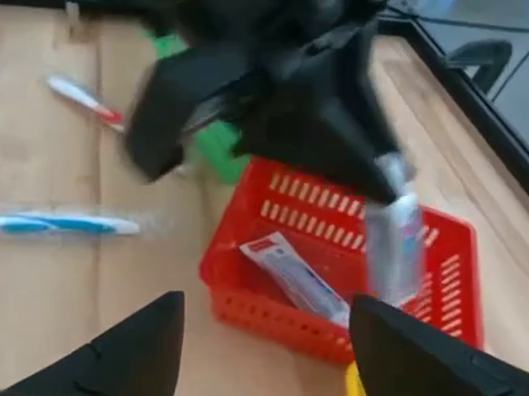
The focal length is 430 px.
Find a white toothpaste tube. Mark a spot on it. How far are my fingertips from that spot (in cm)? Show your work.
Where the fingertips would meet: pixel (278, 308), depth: about 10.9 cm
White toothpaste tube: pixel (270, 251), depth: about 28.7 cm
Ahead = object depth - fingertip depth = 28.7 - 10.9 = 17.8 cm
Right of the fingertips: about 1.2 cm
Down from the fingertips: about -0.7 cm
Straight-line distance = sqrt(ahead^2 + right^2 + down^2) = sqrt(17.8^2 + 1.2^2 + (-0.7)^2) = 17.9 cm
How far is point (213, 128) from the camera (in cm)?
31.5
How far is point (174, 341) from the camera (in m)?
0.093
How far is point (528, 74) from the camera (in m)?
2.501
